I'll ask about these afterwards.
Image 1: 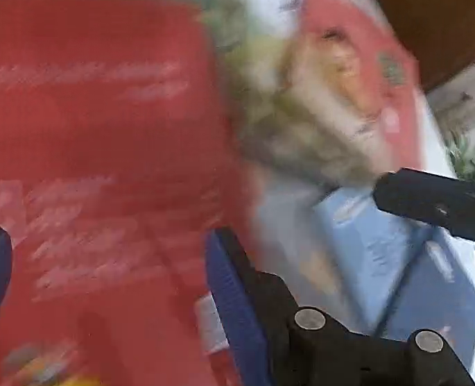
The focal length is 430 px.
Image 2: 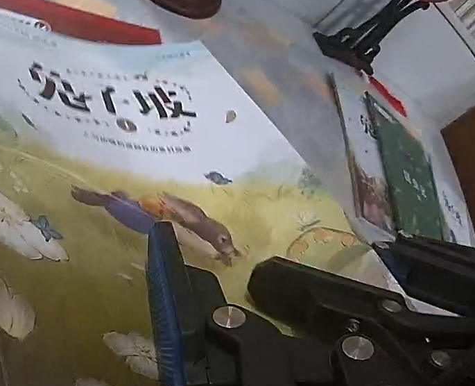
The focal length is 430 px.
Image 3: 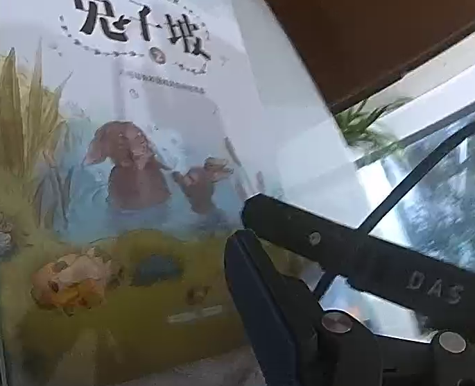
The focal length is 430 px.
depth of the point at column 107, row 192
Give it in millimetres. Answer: 152 millimetres.
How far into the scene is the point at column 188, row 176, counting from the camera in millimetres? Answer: 192 millimetres.
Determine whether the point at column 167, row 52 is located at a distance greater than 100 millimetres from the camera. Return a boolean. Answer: True
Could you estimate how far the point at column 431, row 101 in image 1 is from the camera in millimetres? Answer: 588 millimetres.
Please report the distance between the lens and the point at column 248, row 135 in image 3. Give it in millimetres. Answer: 244 millimetres.
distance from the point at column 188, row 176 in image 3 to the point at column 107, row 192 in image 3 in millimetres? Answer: 48 millimetres.
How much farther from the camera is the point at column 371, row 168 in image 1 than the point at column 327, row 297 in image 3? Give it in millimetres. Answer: 50 millimetres.
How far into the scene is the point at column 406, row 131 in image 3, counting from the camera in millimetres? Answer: 1658 millimetres.
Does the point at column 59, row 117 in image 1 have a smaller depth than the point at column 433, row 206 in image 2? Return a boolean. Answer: True
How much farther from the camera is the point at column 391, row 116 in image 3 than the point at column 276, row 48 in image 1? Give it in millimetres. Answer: 1343 millimetres.
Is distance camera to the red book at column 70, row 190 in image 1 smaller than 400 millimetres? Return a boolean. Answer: True
